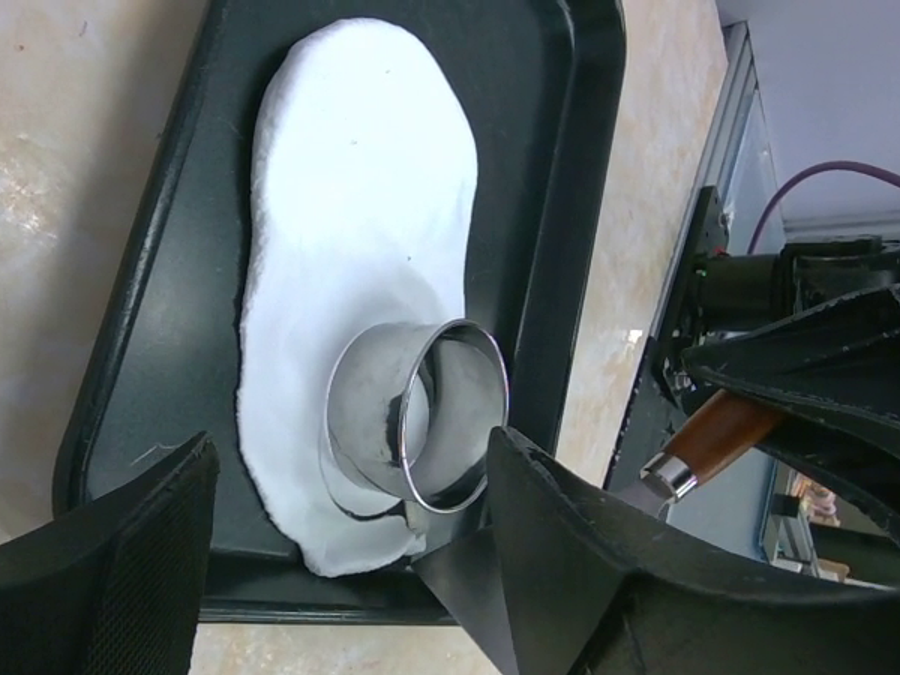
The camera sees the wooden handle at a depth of 269 millimetres.
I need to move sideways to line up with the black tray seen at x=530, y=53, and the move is 90 millimetres to the right.
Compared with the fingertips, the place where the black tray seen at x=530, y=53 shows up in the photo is higher.
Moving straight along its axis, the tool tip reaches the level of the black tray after 258 millimetres.
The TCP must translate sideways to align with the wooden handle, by 157 millimetres to the right.
